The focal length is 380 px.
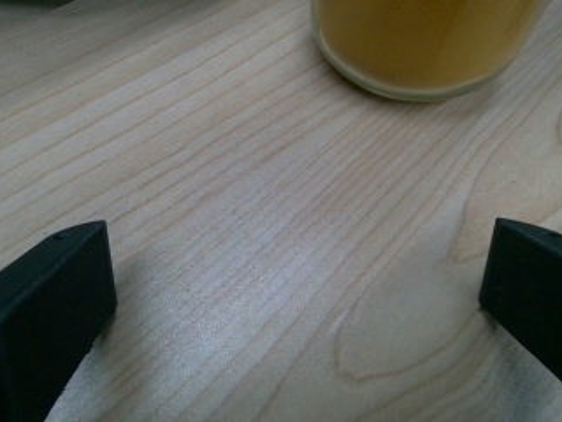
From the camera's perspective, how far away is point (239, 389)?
0.09 metres

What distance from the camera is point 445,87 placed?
5.08 inches

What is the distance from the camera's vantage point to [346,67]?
0.14m

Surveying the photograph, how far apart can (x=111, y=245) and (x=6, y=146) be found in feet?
0.19

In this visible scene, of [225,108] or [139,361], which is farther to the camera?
[225,108]

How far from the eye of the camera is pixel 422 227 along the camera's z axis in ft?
0.38

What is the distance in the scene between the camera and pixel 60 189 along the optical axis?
0.12 m

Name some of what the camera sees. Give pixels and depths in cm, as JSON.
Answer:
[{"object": "yellow jar", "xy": [422, 43], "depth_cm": 11.5}]

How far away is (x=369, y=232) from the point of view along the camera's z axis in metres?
0.11

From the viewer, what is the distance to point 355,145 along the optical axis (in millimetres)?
129

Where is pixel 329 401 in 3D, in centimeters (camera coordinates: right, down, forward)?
(1.2, 4.7, 9.4)

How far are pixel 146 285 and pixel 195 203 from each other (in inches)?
1.12

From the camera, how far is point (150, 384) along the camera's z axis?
93 millimetres

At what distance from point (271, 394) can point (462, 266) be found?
64 millimetres

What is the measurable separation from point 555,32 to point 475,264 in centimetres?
11.7

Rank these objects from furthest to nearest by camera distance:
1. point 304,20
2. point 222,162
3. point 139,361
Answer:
point 304,20 → point 222,162 → point 139,361

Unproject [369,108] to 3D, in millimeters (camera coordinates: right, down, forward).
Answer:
(31, -37, 138)
